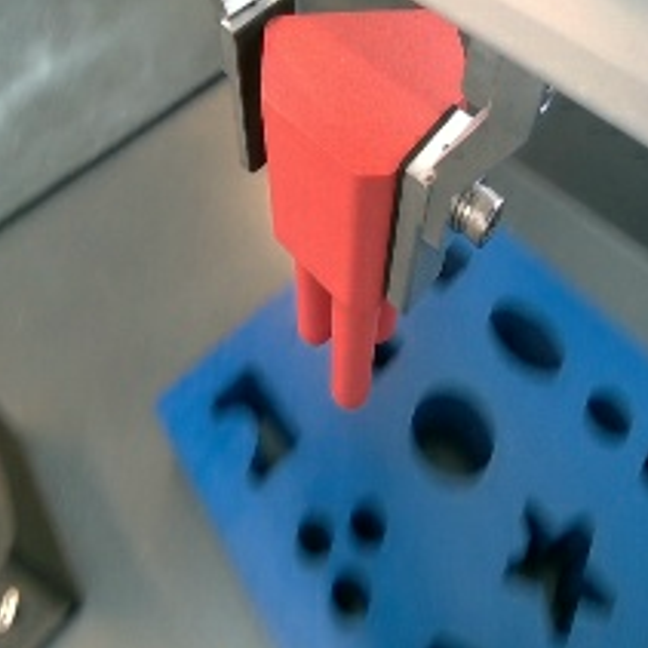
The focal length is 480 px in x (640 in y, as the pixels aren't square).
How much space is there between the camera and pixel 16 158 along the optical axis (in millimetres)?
430

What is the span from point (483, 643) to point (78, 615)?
22.0 centimetres

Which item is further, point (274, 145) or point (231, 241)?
point (231, 241)

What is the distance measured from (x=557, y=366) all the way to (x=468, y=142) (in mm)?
213

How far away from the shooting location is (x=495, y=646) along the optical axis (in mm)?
210

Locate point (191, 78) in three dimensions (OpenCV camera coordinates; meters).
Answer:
(-0.140, -0.196, 0.497)

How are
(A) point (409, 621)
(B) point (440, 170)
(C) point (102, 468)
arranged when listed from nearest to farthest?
(B) point (440, 170), (A) point (409, 621), (C) point (102, 468)

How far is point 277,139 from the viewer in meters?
0.12

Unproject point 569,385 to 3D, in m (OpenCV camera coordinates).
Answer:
(0.133, 0.025, 0.264)

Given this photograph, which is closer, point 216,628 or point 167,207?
point 216,628

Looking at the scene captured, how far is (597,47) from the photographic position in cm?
6.4

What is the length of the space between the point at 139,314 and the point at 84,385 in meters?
0.06

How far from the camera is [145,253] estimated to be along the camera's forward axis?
0.40 metres

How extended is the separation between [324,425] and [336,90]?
16.6 cm

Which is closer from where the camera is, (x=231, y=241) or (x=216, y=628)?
(x=216, y=628)

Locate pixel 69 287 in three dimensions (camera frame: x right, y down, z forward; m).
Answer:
(-0.212, -0.023, 0.388)

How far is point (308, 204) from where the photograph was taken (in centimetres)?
12.5

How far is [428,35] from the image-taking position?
0.13 metres

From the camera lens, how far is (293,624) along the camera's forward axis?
21.8 centimetres

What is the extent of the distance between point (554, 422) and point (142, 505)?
244mm

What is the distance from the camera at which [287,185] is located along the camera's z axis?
129mm

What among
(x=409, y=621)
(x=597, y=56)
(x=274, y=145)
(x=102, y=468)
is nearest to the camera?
(x=597, y=56)

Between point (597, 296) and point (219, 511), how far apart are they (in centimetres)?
28.6
